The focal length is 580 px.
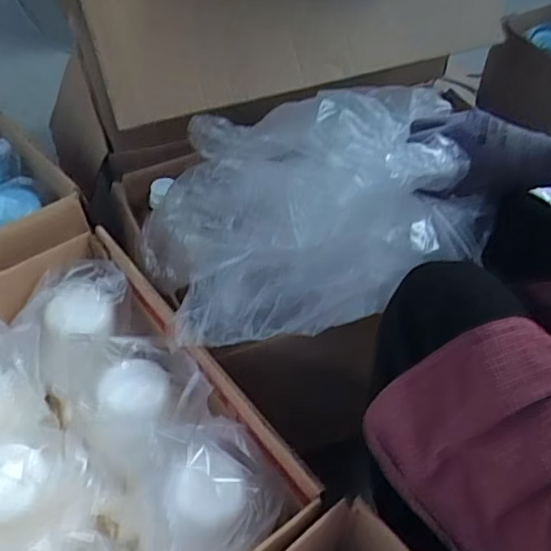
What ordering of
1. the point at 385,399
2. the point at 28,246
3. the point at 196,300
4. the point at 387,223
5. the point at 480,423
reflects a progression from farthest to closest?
1. the point at 28,246
2. the point at 196,300
3. the point at 387,223
4. the point at 385,399
5. the point at 480,423

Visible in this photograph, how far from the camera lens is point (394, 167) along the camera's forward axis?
0.489m

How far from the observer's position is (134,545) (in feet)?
1.907

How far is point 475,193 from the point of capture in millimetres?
511

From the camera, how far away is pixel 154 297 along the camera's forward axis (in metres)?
0.658

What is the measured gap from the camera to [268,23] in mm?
808

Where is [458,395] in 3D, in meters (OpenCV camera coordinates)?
(0.137, 0.090, 0.438)

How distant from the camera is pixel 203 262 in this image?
2.100ft

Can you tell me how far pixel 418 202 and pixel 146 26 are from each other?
0.418 meters

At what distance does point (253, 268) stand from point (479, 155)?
247 mm

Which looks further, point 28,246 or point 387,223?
point 28,246

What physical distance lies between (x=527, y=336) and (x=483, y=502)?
0.127 metres

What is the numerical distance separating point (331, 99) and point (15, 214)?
447 mm

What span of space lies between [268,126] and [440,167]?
235mm

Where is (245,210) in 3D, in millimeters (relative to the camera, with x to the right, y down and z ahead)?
(-33, -72, 648)

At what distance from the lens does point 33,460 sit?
55.8 cm

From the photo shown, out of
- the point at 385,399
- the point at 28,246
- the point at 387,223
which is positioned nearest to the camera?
the point at 385,399

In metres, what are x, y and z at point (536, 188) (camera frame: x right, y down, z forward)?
(0.224, -0.074, 0.501)

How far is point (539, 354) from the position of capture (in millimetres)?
427

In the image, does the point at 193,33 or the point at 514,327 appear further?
the point at 193,33

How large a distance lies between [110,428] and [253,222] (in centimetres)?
26.0

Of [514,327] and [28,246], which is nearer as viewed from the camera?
[514,327]

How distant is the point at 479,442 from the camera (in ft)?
1.399
